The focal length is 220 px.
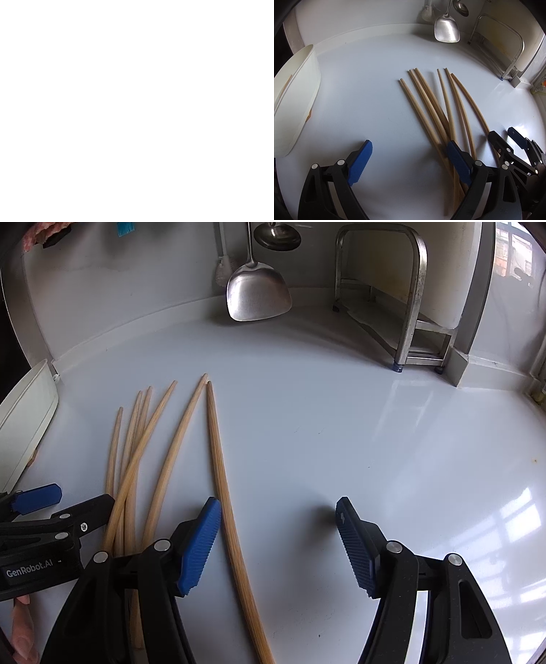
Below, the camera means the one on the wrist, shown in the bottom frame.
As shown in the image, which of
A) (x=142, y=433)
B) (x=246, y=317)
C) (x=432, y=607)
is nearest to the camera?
(x=432, y=607)

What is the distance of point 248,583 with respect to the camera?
98 millimetres

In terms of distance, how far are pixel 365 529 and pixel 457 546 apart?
0.09 m

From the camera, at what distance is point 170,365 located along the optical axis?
0.25 m

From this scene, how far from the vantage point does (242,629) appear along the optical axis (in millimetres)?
82

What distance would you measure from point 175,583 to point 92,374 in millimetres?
394

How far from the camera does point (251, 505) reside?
12.8cm

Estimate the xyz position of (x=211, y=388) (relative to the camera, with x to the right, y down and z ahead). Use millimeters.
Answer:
(-58, -51, 199)

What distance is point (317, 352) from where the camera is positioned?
9.25 inches

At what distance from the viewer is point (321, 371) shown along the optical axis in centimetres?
21.0

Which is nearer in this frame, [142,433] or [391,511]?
[391,511]

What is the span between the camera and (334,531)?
0.11 m

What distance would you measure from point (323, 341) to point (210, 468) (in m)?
0.21

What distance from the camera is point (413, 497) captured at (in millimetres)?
120

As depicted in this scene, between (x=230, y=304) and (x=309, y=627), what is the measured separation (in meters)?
0.36

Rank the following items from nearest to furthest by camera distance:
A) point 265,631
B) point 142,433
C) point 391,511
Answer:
point 265,631 → point 391,511 → point 142,433

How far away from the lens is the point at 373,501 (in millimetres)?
123

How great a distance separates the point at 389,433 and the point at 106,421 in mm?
272

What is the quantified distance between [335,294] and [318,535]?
377 mm

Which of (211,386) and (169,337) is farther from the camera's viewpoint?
(169,337)

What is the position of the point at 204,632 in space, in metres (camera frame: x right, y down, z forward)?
(-0.037, 0.098, 0.080)

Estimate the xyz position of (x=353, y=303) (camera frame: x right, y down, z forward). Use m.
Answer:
(0.133, -0.235, 0.303)

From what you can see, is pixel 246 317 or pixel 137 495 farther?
pixel 246 317
